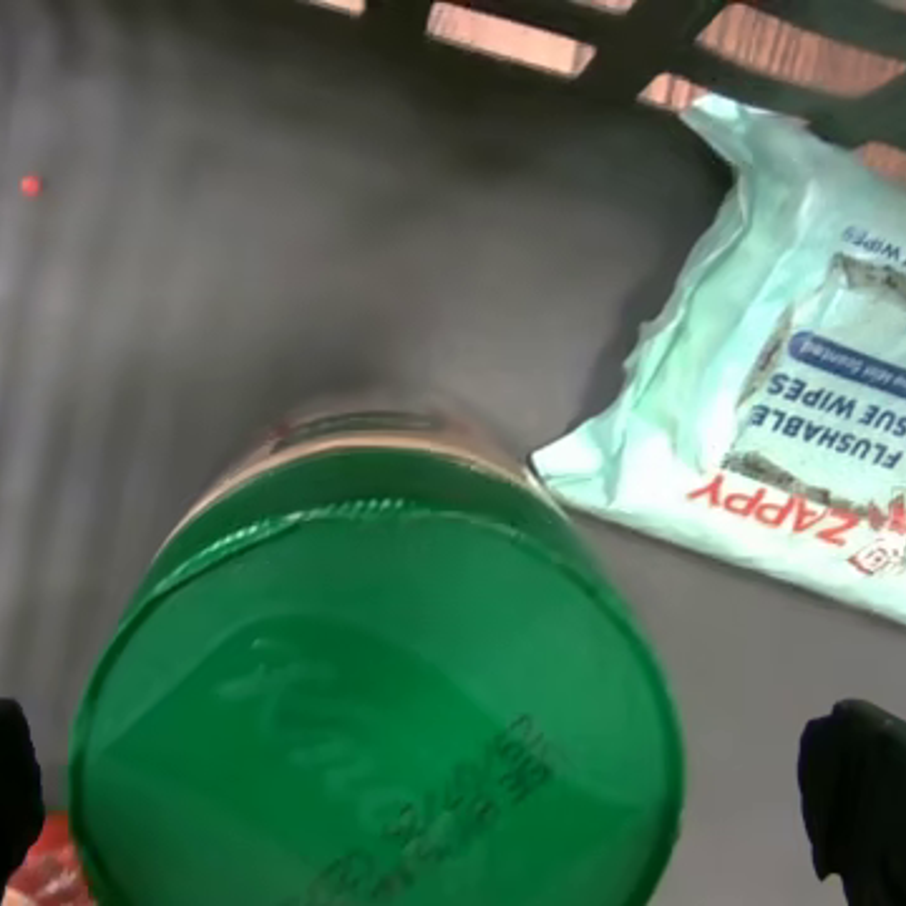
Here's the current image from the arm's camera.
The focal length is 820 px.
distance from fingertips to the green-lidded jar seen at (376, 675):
3 centimeters
